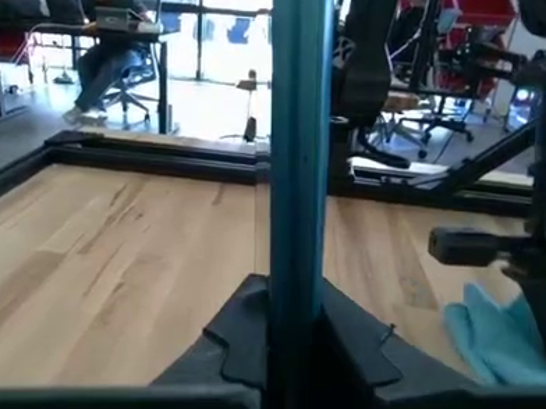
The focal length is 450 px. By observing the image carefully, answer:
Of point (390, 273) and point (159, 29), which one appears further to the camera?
point (159, 29)

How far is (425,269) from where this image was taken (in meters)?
0.444

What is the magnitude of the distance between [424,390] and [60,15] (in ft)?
13.009

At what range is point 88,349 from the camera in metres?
0.297

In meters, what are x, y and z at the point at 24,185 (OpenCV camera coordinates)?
(-0.303, -0.023, 0.530)

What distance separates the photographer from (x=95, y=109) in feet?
11.487

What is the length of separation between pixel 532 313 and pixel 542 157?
11.2 cm

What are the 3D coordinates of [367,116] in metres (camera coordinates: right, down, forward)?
(0.114, -0.108, 0.566)

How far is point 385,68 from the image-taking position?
51.7cm

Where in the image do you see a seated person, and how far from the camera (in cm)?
[106, 63], 339.0 cm

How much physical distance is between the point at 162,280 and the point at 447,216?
0.363m

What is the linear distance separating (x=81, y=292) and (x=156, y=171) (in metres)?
0.276

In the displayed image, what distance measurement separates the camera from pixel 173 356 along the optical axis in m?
0.301

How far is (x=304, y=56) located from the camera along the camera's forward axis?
6.9 centimetres

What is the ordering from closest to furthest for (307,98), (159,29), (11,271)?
(307,98) → (11,271) → (159,29)

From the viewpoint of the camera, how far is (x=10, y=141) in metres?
3.359

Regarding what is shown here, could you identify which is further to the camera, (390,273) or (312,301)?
(390,273)

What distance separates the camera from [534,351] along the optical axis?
12.52 inches
